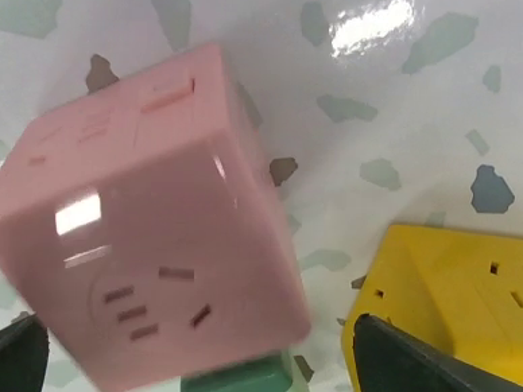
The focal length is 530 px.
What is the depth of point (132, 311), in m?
0.117
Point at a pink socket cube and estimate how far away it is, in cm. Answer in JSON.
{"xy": [130, 216], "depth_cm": 10.3}
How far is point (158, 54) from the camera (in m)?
0.143
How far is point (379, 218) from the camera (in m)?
0.178
